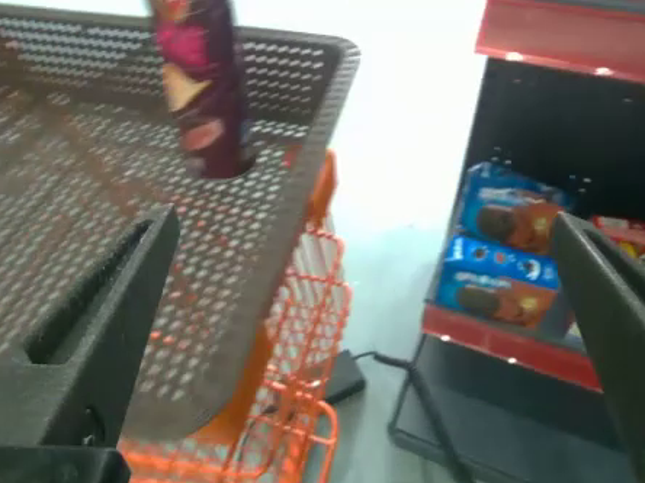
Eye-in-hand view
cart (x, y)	x=35, y=232
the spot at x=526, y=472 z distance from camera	86.1 centimeters.
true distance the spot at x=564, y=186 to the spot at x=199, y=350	58.3 centimeters.
